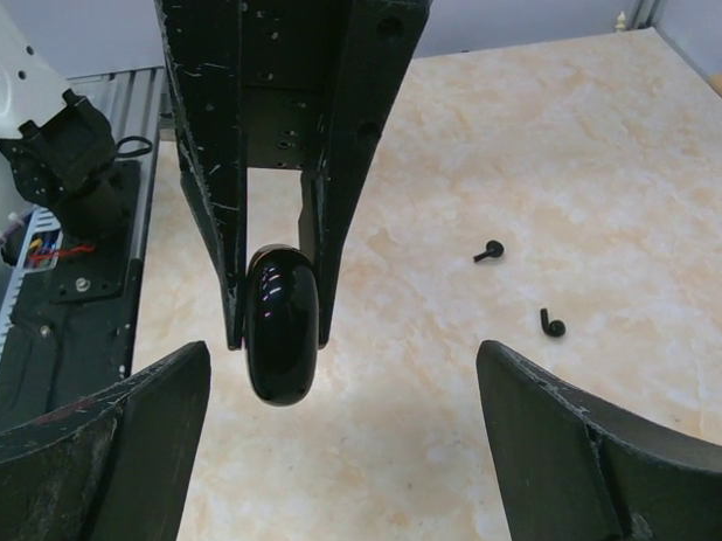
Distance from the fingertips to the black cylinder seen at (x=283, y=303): 2.5 centimetres.
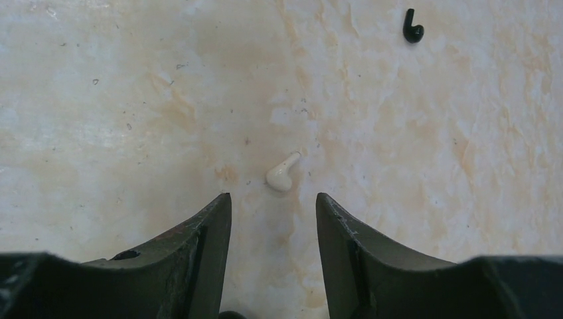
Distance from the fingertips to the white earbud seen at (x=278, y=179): 4.9 centimetres.
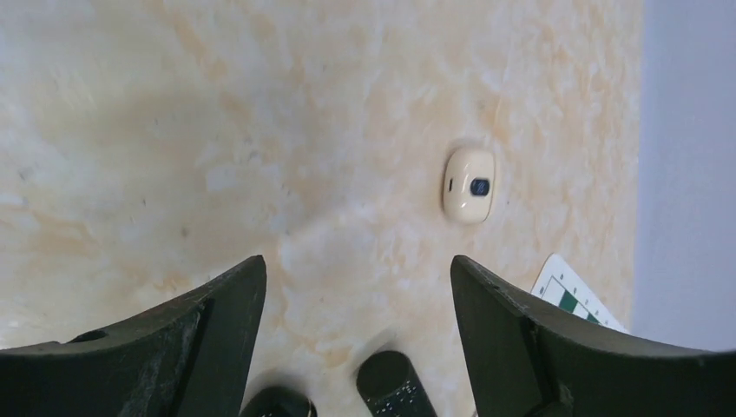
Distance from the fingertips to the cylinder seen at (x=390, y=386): 12.0 centimetres.
